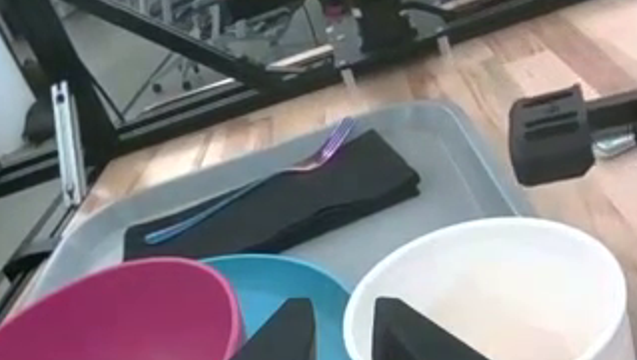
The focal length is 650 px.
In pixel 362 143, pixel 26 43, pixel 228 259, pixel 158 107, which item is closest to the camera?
pixel 228 259

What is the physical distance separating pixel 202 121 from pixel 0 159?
312 mm

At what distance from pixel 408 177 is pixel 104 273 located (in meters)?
0.232

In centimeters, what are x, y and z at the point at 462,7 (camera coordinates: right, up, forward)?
(16.4, 19.8, 76.3)

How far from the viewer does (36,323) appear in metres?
0.310

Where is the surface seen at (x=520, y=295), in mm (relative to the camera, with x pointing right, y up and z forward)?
(74, -43, 241)

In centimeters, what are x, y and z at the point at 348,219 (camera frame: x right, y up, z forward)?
(2.1, -2.8, 46.7)

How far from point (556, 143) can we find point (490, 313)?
0.282ft

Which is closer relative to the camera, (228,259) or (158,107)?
(228,259)

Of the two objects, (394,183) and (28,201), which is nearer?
(394,183)

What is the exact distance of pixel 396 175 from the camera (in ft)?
1.567

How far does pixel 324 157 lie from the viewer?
21.40 inches

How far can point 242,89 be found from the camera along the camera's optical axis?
2.544ft

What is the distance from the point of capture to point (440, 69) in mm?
677

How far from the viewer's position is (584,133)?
282mm

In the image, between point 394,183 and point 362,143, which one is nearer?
point 394,183

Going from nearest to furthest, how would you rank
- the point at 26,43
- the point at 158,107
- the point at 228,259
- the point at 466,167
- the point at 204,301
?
the point at 204,301
the point at 228,259
the point at 466,167
the point at 26,43
the point at 158,107

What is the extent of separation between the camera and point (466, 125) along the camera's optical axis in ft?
1.628

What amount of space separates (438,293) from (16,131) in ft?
12.661

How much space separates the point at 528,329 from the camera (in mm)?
242

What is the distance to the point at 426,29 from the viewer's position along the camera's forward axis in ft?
2.434

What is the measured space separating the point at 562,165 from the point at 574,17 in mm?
452

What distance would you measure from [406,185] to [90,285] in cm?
23.6
